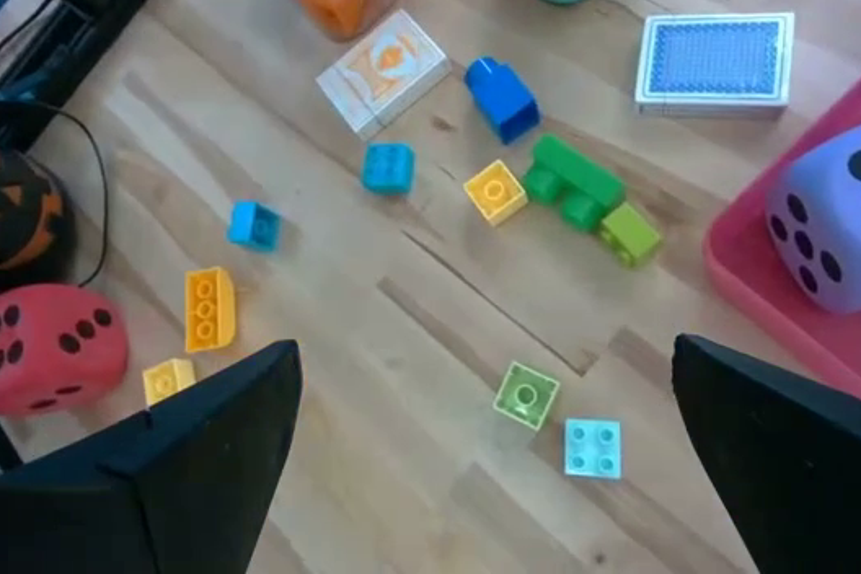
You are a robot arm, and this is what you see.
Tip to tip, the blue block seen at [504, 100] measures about 6.0 cm.
